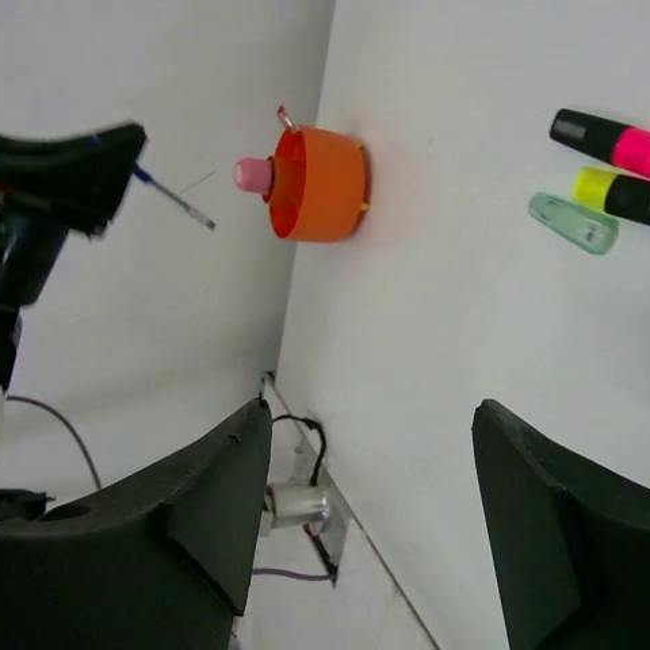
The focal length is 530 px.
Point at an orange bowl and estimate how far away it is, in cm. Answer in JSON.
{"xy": [332, 190], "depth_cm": 65.0}
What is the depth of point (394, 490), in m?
0.627
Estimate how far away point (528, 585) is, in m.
0.096
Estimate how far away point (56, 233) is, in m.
0.478
